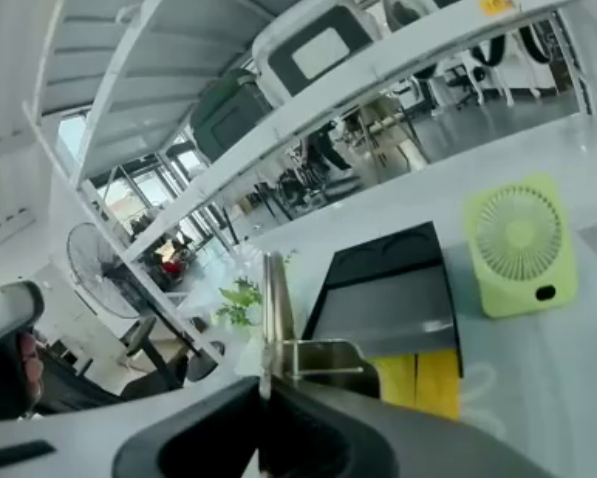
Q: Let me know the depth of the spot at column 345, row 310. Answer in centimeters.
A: 36.1 cm from the camera.
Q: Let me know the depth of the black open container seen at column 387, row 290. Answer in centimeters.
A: 35.0 cm from the camera.
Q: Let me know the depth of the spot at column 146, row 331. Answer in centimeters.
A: 79.8 cm from the camera.
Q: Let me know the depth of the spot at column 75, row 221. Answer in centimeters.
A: 290.3 cm from the camera.
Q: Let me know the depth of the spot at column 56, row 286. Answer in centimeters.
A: 219.0 cm from the camera.
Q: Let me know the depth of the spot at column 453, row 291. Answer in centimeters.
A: 34.4 cm from the camera.
